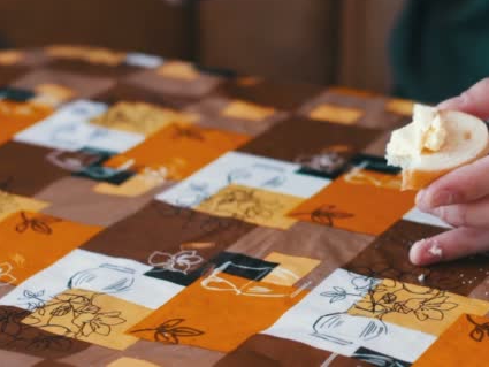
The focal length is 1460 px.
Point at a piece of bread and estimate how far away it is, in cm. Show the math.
Pixel: (436, 145)
Endpoints: (388, 162), (486, 125)
Size in the image = sqrt((486 - 388)**2 + (162 - 125)**2) = 105 px
Real size ~ 6.0 cm
Depth = focal length * real size / size in the image = 1460 * 6.0 / 105 = 83.4 cm
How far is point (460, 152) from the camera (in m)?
0.84
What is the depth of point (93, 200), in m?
0.94
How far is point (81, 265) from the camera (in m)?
0.86
